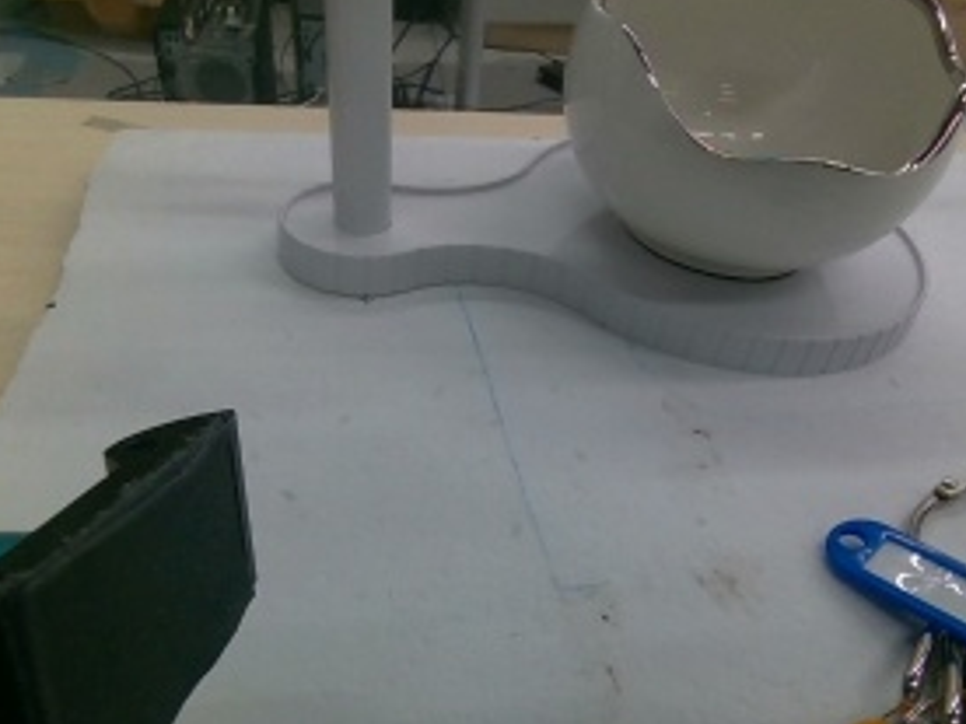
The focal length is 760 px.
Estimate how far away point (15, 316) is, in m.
0.260
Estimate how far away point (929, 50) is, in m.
0.263
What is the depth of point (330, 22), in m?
0.224
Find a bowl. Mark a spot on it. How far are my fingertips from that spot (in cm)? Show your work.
Where the fingertips would meet: pixel (600, 452), depth ≈ 11.4 cm
Bowl: pixel (768, 96), depth ≈ 30.7 cm
Forward = object depth - fingertip depth = 30.7 - 11.4 = 19.3 cm
Right of the fingertips ≈ 8.4 cm
Down from the fingertips ≈ -13.2 cm
Distance = √(forward² + right² + down²) = √(19.3² + 8.4² + (-13.2)²) = 24.8 cm
